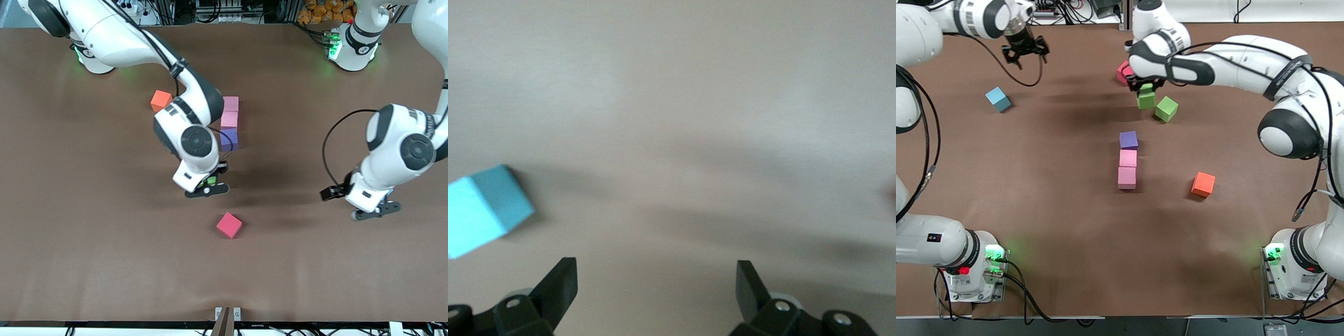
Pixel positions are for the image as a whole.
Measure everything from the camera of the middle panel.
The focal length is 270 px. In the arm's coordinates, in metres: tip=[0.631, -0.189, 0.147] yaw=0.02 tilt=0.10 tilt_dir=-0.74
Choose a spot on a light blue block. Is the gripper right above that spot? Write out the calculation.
Light blue block: at (482, 212)
Spot straight below the gripper: (655, 204)
Offset right in the image ≈ -0.157 m
Offset up in the image ≈ 0.015 m, after correcting for the viewing angle (in raw pixels, the point is below the landing spot)
Image right, in the arm's axes = (cos(yaw), sin(yaw)) = (cos(0.02), sin(0.02)) = (1.000, 0.020)
Image up, in the arm's axes = (-sin(yaw), cos(yaw)) = (-0.020, 1.000)
Move = offset right × image right + offset up × image up = -0.157 × (1.000, 0.020) + 0.015 × (-0.020, 1.000) = (-0.157, 0.012) m
Target = tip + move = (0.631, -0.189) + (-0.157, 0.012) = (0.474, -0.177) m
Distance to move = √((-0.157)² + 0.012²) = 0.157 m
Lined up (within 0.02 m)? 0.157 ≥ 0.02, so no
